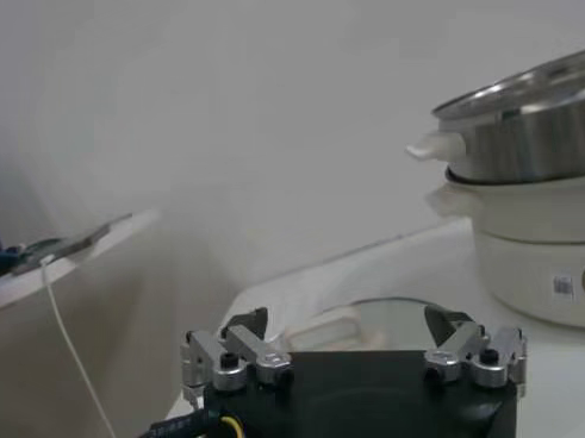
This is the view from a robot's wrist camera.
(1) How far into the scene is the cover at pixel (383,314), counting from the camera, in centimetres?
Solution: Looks like 48.5 centimetres.
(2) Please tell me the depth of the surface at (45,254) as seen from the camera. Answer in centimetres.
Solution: Roughly 43.5 centimetres from the viewpoint.
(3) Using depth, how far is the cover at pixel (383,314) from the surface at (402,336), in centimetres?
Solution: My estimate is 5.9 centimetres.
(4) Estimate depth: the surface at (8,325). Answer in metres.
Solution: 0.920 metres from the camera.
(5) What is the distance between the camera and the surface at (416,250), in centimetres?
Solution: The camera is 64.6 centimetres from the surface at (416,250).
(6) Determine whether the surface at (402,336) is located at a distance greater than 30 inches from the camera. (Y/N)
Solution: N
